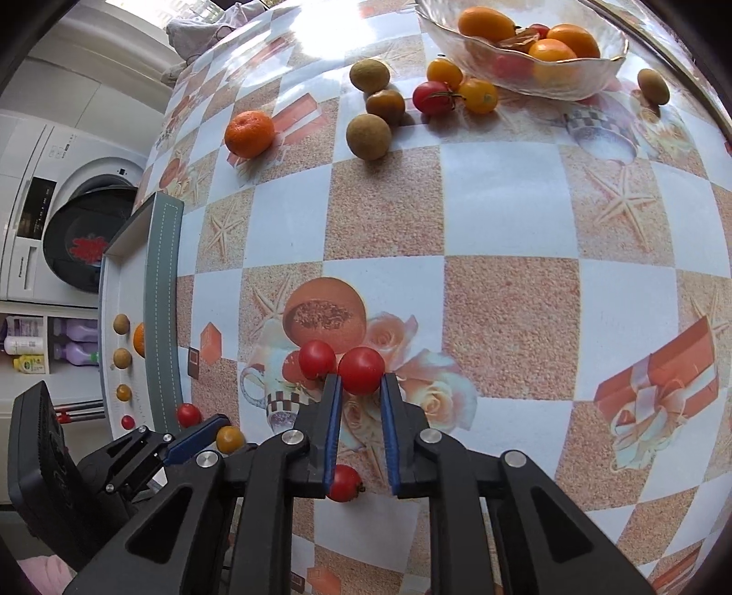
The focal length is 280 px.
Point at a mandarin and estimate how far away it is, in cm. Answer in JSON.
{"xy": [250, 133], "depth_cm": 15.7}
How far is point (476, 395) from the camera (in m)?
0.114
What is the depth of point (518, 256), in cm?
11.0
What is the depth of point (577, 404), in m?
0.093
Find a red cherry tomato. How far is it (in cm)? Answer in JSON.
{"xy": [360, 370], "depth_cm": 12.1}
